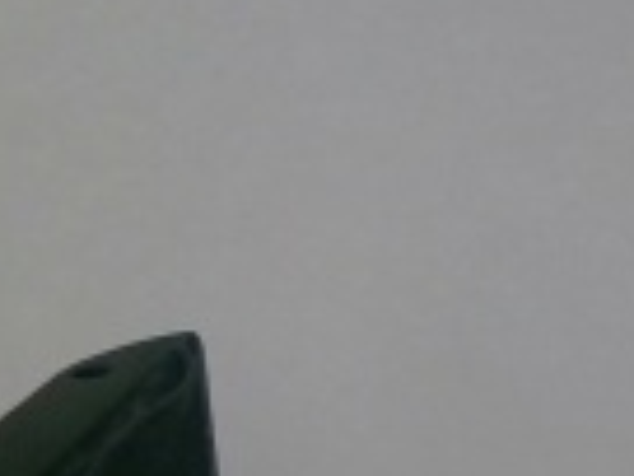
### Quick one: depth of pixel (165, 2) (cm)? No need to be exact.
about 27 cm

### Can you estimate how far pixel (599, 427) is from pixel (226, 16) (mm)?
about 148 mm

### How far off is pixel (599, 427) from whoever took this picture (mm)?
about 181 mm

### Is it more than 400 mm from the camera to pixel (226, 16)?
no

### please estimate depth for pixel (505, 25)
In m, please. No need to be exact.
about 0.29 m

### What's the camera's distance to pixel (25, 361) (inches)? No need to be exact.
about 7 in

